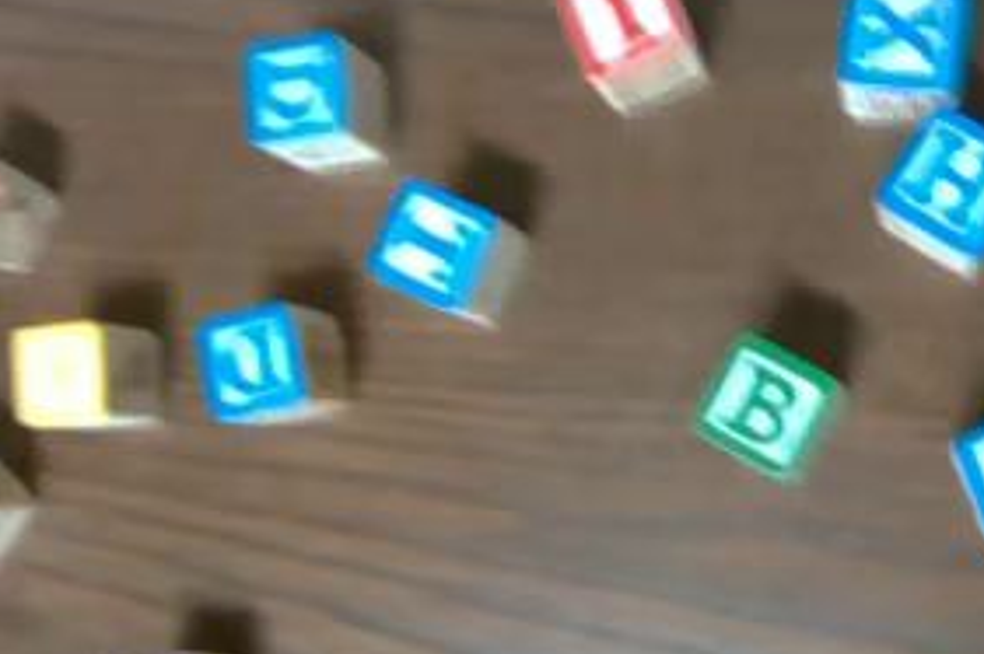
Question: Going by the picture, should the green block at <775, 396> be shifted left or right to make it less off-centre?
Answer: left

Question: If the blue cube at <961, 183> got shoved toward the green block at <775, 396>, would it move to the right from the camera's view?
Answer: no

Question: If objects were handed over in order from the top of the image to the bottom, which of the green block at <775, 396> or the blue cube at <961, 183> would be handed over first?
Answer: the blue cube

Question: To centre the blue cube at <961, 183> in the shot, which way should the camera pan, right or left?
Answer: right

